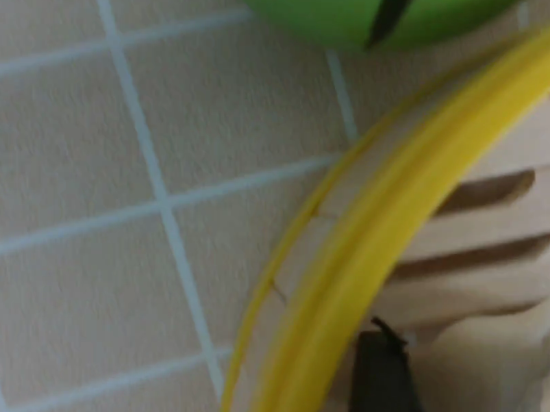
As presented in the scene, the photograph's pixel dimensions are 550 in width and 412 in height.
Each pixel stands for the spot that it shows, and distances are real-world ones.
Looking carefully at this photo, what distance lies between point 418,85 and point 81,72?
79mm

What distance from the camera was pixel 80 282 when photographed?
13.9cm

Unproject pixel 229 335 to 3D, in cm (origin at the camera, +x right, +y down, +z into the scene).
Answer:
(-1.1, 3.0, 14.4)

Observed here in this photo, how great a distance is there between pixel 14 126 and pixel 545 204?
11.9 centimetres

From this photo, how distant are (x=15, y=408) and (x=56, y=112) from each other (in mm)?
67

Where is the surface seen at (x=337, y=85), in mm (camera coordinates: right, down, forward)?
(15, -29, 149)

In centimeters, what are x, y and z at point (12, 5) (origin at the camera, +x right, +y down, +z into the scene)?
(-5.8, -4.5, 13.8)

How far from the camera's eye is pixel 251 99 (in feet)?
0.478

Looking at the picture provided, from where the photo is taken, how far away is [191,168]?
14.3cm

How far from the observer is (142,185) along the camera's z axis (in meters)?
0.142

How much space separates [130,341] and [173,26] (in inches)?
2.89

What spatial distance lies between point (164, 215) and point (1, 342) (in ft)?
0.150

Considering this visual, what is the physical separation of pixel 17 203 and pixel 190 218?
39mm

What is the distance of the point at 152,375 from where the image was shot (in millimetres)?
142

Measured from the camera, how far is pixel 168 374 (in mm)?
142

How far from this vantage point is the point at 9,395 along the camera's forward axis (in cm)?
13.7

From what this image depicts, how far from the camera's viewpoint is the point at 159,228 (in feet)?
0.467

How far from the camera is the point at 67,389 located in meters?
0.139
